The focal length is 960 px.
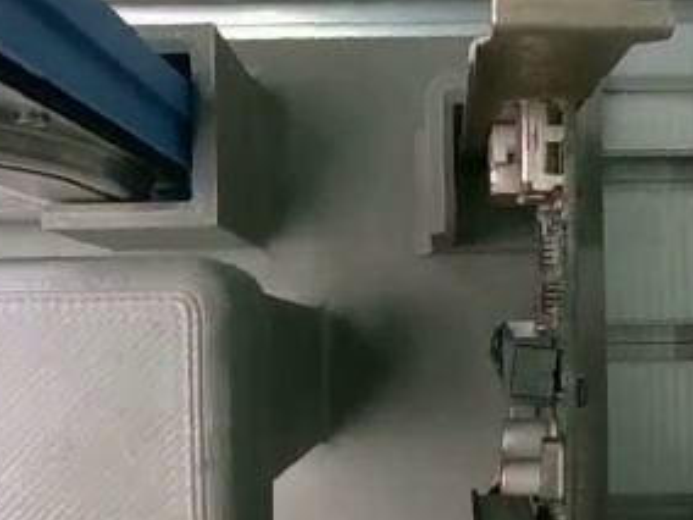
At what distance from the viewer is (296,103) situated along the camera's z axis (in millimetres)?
224

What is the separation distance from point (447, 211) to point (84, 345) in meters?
0.108

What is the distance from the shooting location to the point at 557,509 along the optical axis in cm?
14.3

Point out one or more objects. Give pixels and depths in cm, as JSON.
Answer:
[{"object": "gpu", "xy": [542, 479], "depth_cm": 14.7}, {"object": "beige holder", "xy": [550, 15], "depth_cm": 11.5}]

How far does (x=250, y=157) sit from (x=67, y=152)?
0.058 meters

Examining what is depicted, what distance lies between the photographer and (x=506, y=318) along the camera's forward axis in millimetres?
215

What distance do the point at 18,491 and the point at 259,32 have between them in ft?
0.552

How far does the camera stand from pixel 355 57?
0.224m

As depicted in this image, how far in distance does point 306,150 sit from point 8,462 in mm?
149

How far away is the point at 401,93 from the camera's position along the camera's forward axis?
22.2 cm

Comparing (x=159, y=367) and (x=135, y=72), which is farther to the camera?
(x=135, y=72)

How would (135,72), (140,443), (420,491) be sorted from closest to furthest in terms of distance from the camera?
(140,443) → (135,72) → (420,491)

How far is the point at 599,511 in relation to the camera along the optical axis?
0.212 metres

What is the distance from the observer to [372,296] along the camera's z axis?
0.219 meters

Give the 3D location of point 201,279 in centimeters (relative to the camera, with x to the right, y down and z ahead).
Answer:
(-1.2, 0.2, 8.1)

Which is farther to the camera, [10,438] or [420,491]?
[420,491]

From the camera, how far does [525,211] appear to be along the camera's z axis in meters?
0.207

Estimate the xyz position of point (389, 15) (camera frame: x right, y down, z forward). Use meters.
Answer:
(0.011, -0.056, 0.229)
